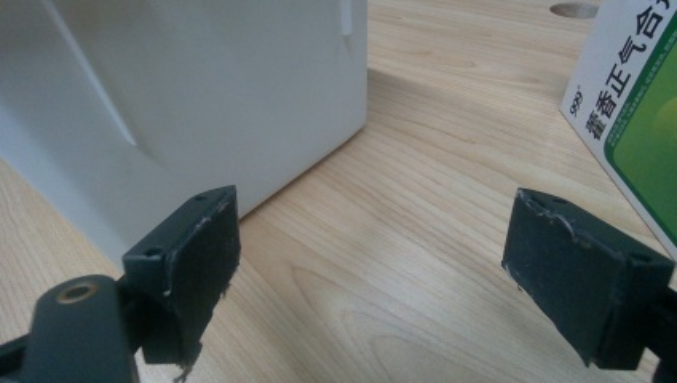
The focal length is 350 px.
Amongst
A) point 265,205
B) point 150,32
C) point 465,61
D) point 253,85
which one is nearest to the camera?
point 150,32

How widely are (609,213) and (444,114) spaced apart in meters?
0.108

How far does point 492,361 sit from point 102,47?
154 millimetres

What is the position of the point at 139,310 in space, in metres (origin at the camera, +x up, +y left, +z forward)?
(-0.022, 0.037, 0.064)

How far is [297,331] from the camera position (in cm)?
13.1

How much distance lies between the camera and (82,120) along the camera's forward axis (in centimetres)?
9.6

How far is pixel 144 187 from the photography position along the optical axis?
11.9 centimetres

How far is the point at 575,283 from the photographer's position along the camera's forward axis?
7.2 cm

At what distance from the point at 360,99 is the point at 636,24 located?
13.1 cm

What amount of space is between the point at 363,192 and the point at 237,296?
8.0cm

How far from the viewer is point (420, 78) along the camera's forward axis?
0.875ft

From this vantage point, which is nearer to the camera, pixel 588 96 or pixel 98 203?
pixel 98 203

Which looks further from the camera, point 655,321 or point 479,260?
point 479,260

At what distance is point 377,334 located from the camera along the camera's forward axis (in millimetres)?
128

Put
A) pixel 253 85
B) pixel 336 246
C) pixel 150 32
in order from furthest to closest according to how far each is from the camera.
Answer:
1. pixel 336 246
2. pixel 253 85
3. pixel 150 32

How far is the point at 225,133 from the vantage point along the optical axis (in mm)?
136

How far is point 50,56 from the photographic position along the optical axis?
8.4 centimetres

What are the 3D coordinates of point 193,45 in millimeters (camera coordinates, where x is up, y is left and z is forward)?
(47, 46, 111)

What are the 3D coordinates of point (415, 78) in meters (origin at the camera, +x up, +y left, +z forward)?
(0.087, -0.060, 0.267)

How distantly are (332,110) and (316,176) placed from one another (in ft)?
0.121

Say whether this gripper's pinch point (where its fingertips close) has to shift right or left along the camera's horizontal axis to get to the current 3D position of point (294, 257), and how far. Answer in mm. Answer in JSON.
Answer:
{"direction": "left", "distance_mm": 28}

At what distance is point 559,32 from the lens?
0.311 metres

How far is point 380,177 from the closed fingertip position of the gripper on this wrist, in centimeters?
7.9

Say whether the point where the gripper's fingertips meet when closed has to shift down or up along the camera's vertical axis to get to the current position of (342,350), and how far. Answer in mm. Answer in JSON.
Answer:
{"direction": "down", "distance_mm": 51}

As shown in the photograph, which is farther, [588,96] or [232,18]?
[588,96]

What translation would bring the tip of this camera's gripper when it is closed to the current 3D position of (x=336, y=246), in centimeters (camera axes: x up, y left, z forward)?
(-1.9, 1.0, 4.6)
